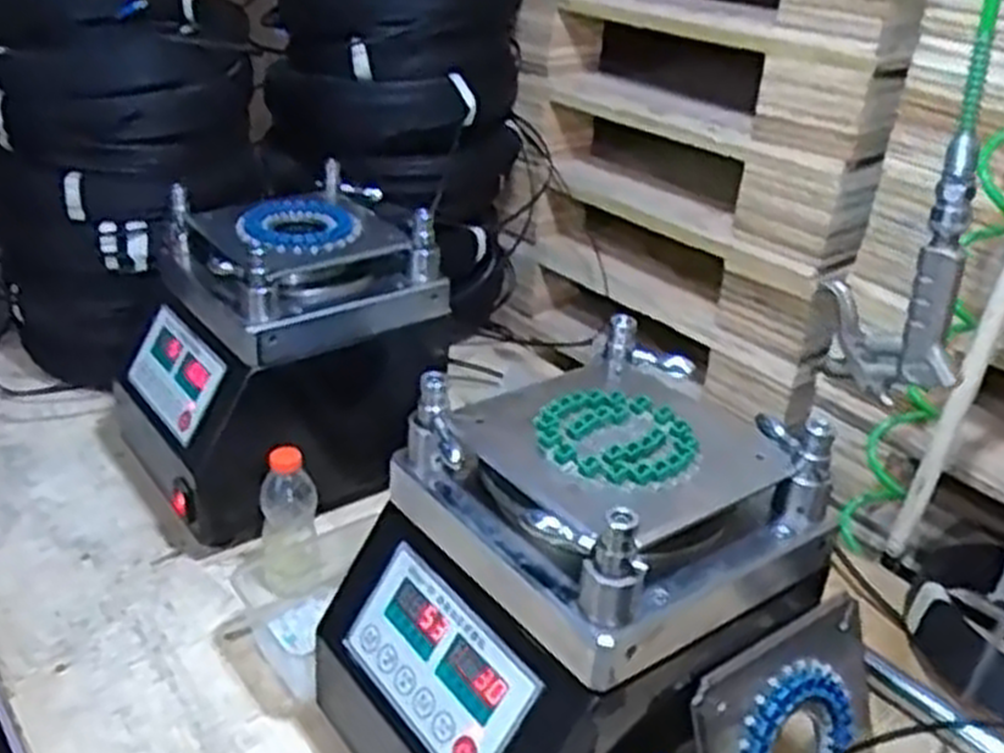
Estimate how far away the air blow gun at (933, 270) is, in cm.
62.5
